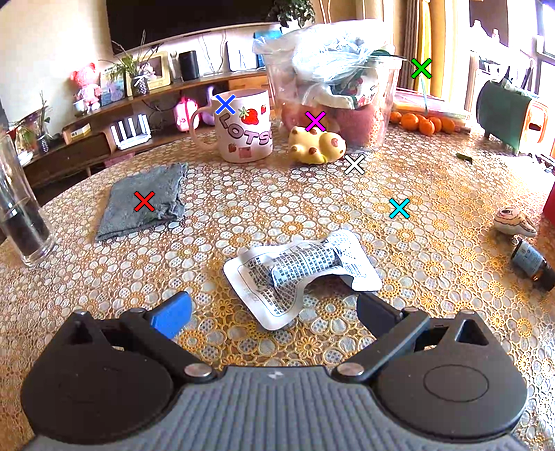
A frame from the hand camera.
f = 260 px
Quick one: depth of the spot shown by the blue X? 30.4 cm
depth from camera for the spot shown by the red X 28.5 cm
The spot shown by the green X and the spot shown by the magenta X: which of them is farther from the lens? the spot shown by the green X
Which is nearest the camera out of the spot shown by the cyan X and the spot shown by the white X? the spot shown by the cyan X
